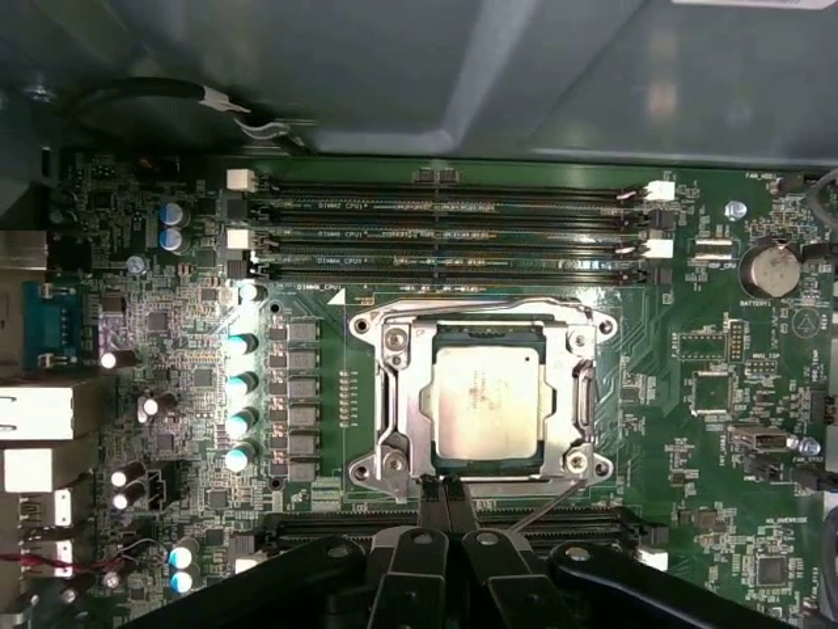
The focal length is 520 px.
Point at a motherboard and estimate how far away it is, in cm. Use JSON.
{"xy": [321, 333], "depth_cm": 19.8}
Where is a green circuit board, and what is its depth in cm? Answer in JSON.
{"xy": [705, 357], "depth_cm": 20.9}
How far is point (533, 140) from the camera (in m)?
0.18
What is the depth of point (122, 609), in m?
0.20
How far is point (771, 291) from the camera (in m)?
0.20
